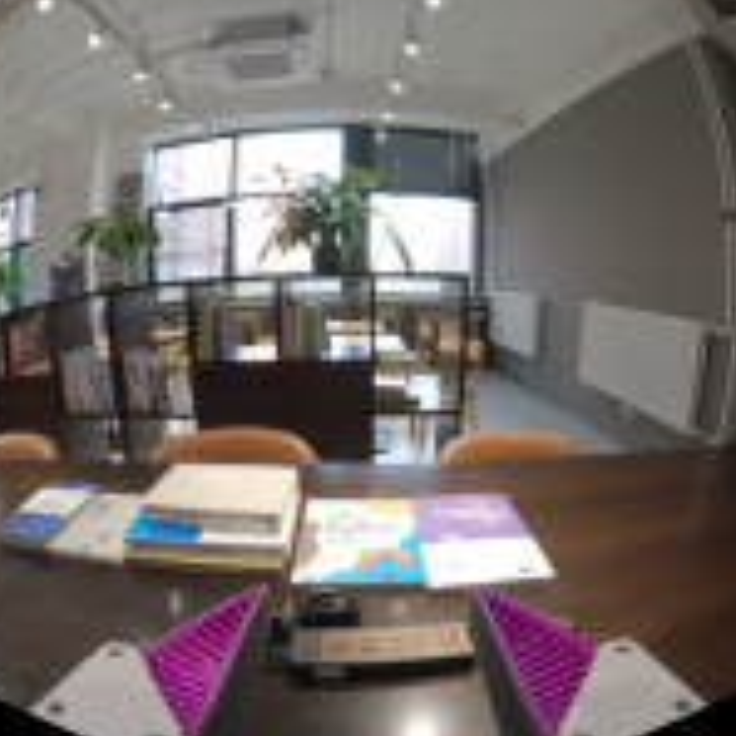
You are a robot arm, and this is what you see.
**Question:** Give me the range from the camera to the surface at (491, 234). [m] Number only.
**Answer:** 6.061

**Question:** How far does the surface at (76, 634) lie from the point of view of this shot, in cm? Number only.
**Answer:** 38.6

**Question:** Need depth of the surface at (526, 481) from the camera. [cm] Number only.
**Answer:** 88.9

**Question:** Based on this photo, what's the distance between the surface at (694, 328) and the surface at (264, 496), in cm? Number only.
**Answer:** 276.4

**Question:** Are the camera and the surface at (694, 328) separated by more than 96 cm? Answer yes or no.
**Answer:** yes

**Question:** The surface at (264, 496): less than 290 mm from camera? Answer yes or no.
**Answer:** no

